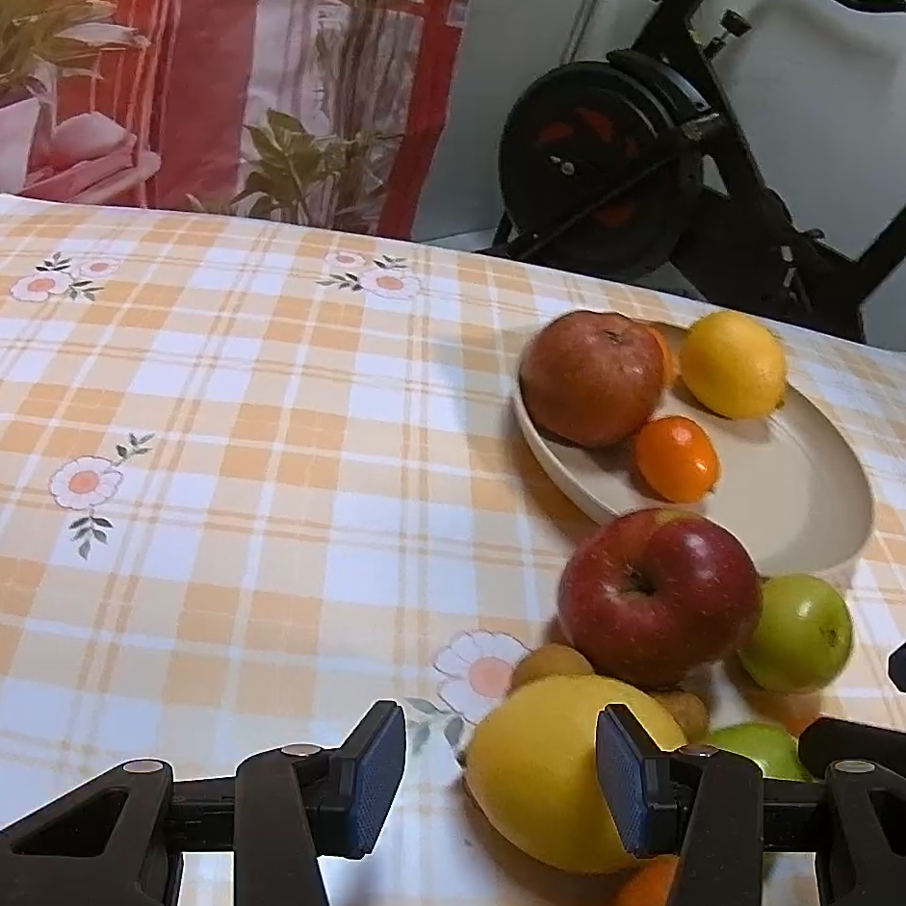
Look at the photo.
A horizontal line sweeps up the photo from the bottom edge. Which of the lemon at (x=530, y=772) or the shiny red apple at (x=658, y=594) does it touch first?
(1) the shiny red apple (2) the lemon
2
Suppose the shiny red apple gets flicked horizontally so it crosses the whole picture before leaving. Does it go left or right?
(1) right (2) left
2
